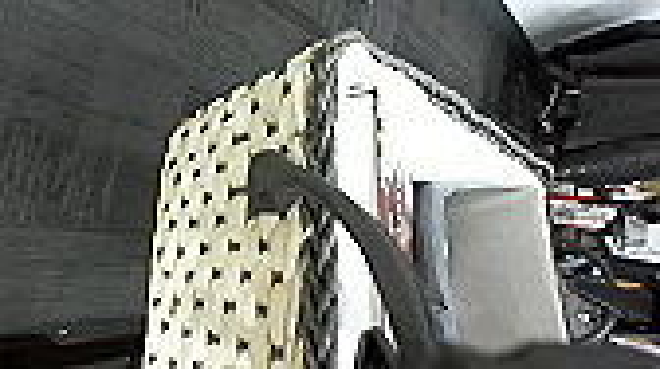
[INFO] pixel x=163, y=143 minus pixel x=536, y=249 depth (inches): -4.1
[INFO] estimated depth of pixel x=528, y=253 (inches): 16.8
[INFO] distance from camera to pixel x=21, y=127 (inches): 9.9
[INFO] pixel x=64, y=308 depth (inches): 10.7
